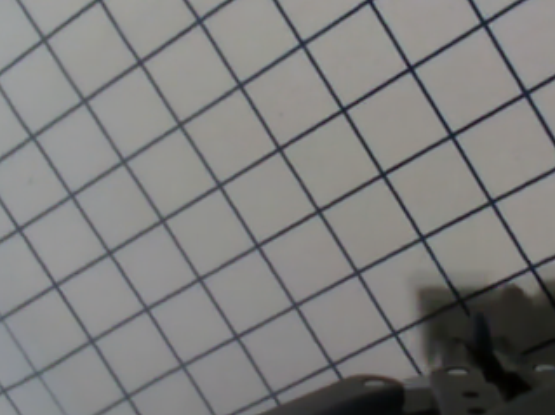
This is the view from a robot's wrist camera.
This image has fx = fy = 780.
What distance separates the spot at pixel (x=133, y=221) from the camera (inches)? 10.3in
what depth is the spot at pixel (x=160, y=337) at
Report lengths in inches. 10.7in
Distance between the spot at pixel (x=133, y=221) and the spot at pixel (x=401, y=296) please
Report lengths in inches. 3.6in
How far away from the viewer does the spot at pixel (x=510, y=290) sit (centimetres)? 22.9cm
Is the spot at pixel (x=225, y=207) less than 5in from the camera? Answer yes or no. no
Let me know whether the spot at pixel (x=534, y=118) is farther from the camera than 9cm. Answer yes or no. yes
